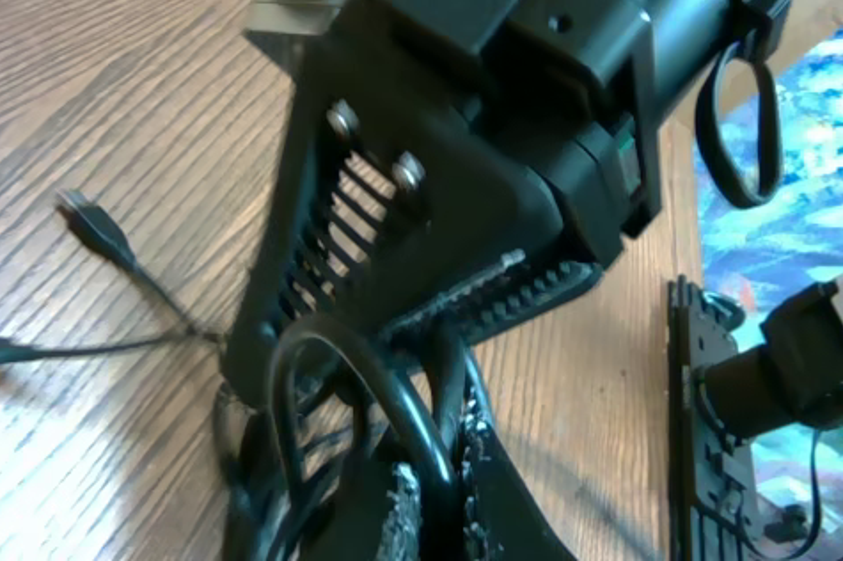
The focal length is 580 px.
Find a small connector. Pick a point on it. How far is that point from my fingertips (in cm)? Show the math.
Where the fingertips would meet: pixel (444, 446), depth ~ 9.5 cm
Small connector: pixel (91, 224), depth ~ 29.2 cm
Ahead = object depth - fingertip depth = 29.2 - 9.5 = 19.7 cm
Right of the fingertips ~ -18.3 cm
Down from the fingertips ~ -4.3 cm
Distance = sqrt(ahead**2 + right**2 + down**2) = sqrt(19.7**2 + (-18.3)**2 + (-4.3)**2) = 27.2 cm
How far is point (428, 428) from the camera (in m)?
0.083
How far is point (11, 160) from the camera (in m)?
0.288
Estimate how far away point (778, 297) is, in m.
1.089
